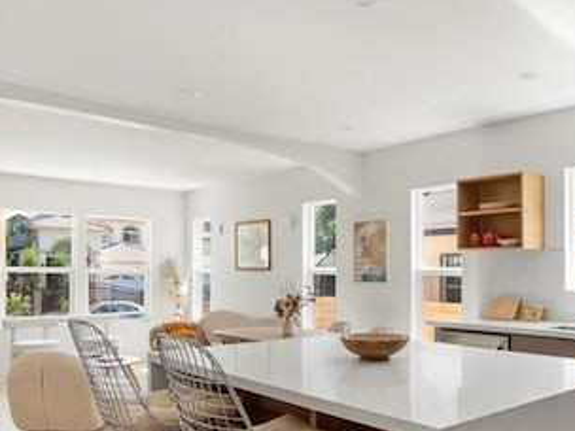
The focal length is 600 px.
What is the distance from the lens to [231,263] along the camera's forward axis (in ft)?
26.1

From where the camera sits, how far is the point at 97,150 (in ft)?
20.0

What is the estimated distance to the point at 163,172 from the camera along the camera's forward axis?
7.44 meters

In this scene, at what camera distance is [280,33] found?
119 inches

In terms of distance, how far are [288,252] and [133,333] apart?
9.60ft

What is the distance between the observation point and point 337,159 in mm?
5641

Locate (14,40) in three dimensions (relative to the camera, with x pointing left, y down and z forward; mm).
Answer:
(1324, -845, 3249)

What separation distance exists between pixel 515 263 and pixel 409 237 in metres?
1.15

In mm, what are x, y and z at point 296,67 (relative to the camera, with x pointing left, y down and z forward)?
(-66, -827, 3498)

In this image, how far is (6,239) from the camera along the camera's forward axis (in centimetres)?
779

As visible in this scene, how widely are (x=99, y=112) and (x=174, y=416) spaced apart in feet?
9.27

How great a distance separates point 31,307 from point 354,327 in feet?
14.4

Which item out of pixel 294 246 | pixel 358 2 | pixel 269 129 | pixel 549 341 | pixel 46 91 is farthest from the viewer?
pixel 294 246

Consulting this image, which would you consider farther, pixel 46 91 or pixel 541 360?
pixel 46 91

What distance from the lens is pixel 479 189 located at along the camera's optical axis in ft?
14.9

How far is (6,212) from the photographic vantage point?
777 centimetres

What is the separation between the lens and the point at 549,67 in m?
3.26

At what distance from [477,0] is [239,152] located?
372 centimetres

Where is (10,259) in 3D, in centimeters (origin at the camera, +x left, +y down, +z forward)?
(335, 58, 780)

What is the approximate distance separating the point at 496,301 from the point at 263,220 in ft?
11.9

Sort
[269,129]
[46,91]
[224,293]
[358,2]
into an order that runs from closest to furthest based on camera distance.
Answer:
[358,2]
[46,91]
[269,129]
[224,293]

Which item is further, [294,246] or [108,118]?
[294,246]

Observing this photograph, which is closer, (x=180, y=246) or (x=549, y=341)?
(x=549, y=341)
